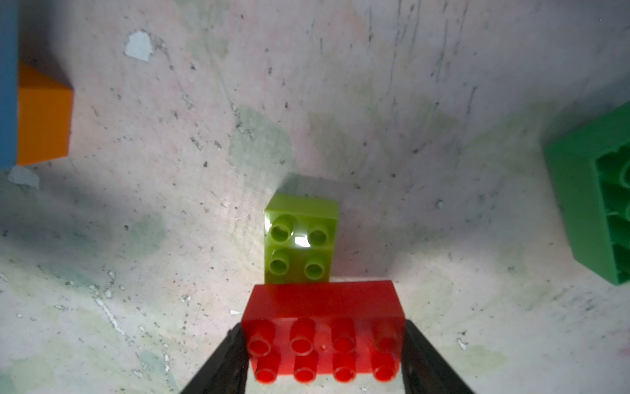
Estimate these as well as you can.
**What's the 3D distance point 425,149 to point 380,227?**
Best guess: 41 mm.

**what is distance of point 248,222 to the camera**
Approximately 120 mm.

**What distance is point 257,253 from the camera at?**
It's 127 mm away.

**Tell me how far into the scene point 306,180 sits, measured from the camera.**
It's roughly 109 mm from the lens.

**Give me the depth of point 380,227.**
Maybe 117 mm.

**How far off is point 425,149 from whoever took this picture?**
It's 102 mm away.

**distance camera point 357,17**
Looks like 85 mm.

